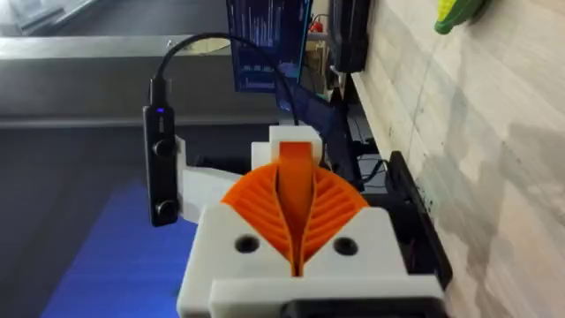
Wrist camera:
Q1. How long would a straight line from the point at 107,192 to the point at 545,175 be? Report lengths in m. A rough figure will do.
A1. 2.24

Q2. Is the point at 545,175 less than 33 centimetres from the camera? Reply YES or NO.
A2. YES

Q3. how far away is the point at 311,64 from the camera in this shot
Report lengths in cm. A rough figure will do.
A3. 154

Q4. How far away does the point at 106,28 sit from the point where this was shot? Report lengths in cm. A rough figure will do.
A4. 271

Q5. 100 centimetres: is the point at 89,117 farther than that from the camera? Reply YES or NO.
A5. YES

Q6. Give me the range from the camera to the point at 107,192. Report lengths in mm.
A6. 2026

